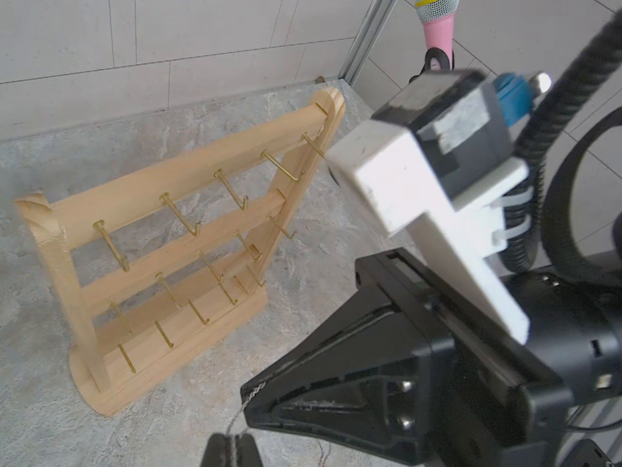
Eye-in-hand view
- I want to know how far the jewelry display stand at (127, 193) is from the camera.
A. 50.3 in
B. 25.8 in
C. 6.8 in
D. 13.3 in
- C
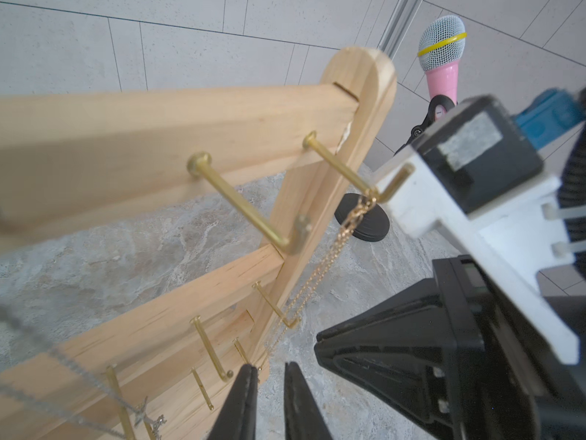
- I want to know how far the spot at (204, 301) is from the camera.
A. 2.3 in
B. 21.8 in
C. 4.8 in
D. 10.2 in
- C
